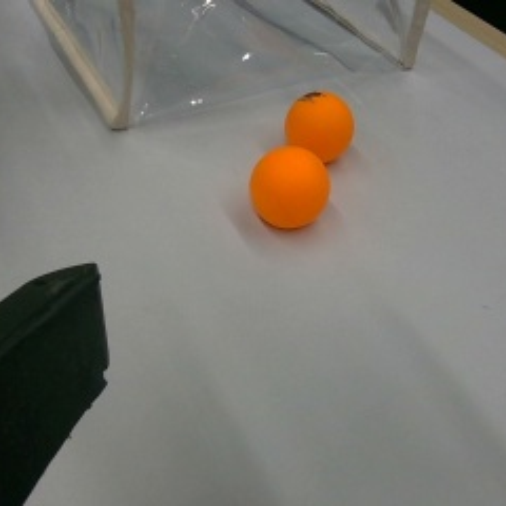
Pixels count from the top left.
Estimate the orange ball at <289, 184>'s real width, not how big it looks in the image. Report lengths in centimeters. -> From the image, the width of the orange ball at <289, 184> is estimated at 3.9 centimeters.
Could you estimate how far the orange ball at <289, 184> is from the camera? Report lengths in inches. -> The orange ball at <289, 184> appears at a camera distance of 8.4 inches.
